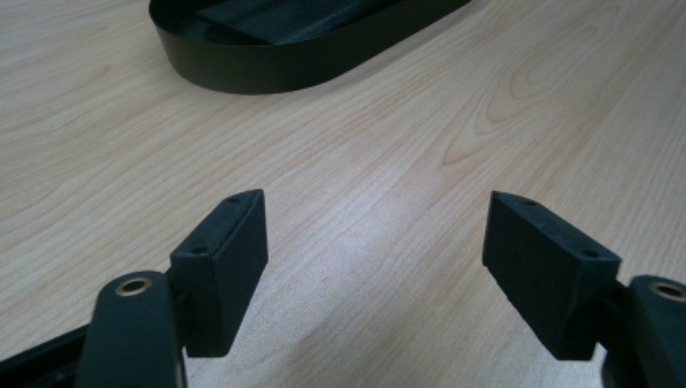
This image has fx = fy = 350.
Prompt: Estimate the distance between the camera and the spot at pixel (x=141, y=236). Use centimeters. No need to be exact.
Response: 15 centimeters

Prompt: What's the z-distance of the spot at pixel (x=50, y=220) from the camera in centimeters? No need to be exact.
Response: 15 centimeters

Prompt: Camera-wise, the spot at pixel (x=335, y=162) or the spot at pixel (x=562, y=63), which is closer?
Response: The spot at pixel (x=335, y=162)

